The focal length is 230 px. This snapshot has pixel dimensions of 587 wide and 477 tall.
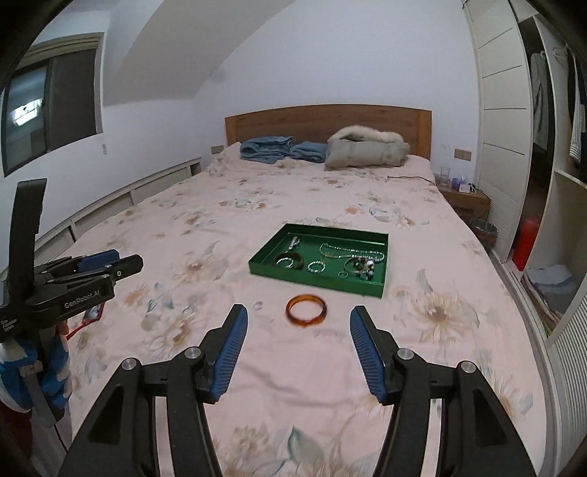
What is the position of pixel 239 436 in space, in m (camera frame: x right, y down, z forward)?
(-0.078, 0.244, 0.213)

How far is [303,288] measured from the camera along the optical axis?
1.525 feet

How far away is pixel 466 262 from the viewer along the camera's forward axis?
476mm

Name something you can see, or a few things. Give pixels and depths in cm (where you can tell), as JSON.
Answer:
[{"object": "amber bangle", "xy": [306, 310]}, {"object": "green tray", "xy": [312, 280], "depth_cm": 46.5}, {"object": "small silver ring", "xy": [258, 304]}, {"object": "nightstand", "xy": [464, 198], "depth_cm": 128.4}, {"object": "necklace", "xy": [352, 251]}]

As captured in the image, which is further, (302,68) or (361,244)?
(302,68)

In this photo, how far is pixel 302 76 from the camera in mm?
1536

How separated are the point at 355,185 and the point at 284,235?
625 millimetres

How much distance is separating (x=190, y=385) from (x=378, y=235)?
1.943 feet

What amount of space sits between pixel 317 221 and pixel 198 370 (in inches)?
27.33

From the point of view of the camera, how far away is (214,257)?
584mm

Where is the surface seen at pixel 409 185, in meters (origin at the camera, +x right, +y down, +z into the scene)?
(0.610, -0.357, 1.109)

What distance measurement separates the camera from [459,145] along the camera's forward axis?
1410mm

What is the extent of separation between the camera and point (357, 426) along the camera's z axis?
0.711 feet

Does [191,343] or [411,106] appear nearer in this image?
[191,343]

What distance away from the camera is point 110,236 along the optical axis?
31.01 inches

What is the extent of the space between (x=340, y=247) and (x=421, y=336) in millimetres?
326

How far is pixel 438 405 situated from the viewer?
8.33 inches

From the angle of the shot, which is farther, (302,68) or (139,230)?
(302,68)
